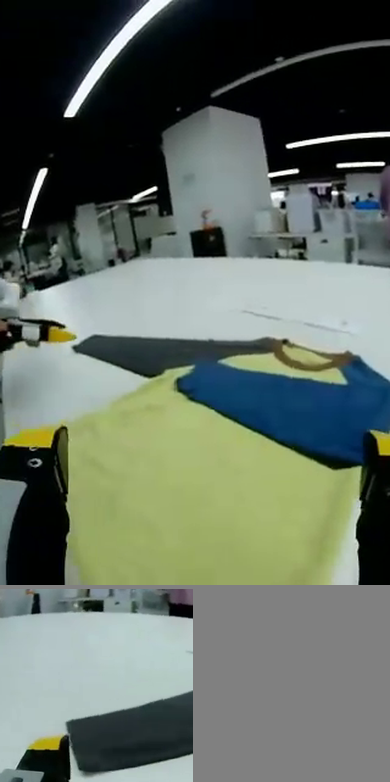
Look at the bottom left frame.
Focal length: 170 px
Of the two, the gray sleeve at 170,724 and the white table at 14,669, which is closest to the camera? The gray sleeve.
Could you work out the distance between the gray sleeve at 170,724 and the white table at 14,669? 36.1 centimeters.
Give an estimate of the distance between point 73,656 and point 32,622. 63.6 centimeters.
Depth reading at point 99,677? 33.1 centimeters.
i need the depth for point 39,675 35.5 centimeters.
How far away does point 73,656 sit from the point where this was shot? 42.5 centimeters.
Of point 128,646 and point 61,693, which has the smaller depth? Point 61,693.
